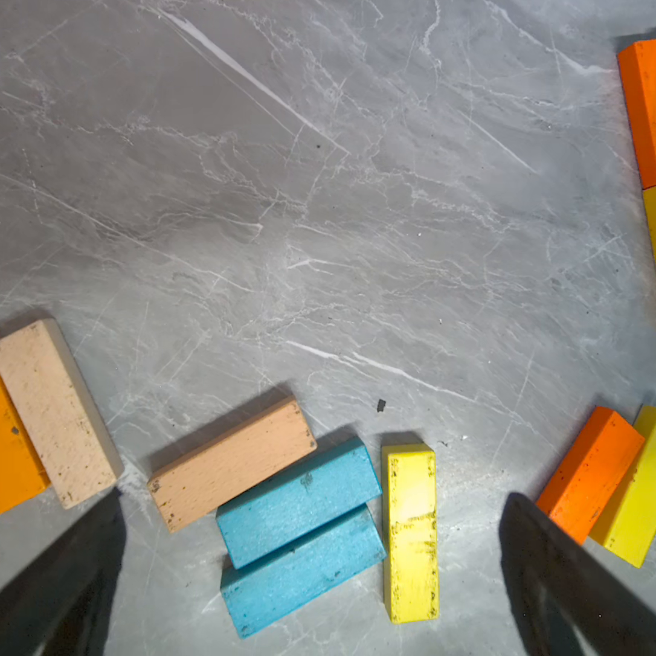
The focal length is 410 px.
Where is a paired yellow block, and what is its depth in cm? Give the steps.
Location: (411, 461)
Edges: (385, 534), (437, 533)
Span in the image = sqrt((437 - 385)^2 + (534 - 533)^2) = 52 px
True span ≈ 3.1 cm
Distance from the camera = focal length * true span / span in the image = 410 * 3.1 / 52 = 24.4 cm
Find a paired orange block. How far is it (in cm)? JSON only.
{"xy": [604, 450], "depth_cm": 25.3}
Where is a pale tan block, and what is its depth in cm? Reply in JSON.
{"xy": [32, 357], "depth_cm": 20.9}
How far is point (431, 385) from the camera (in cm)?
25.3
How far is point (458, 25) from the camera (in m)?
0.265
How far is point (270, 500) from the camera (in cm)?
22.1
